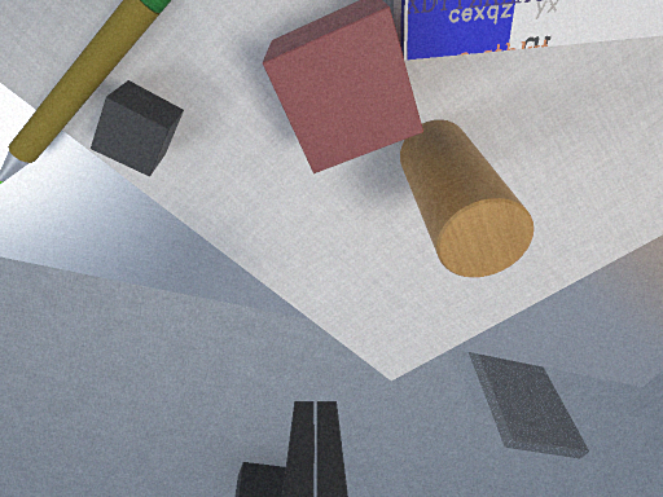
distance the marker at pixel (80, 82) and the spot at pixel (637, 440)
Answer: 113.1 inches
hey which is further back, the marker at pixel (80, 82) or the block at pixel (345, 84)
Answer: the marker
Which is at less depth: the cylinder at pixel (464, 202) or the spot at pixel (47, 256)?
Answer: the cylinder at pixel (464, 202)
